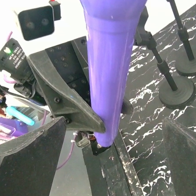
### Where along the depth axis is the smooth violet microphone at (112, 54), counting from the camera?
12.0 cm

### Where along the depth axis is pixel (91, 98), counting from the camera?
17.3 cm

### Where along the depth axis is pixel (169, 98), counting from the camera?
51.6 cm

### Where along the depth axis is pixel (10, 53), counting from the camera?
26.7 cm

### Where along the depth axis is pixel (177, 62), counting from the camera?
56.9 cm

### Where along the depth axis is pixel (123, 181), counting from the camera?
49.5 cm

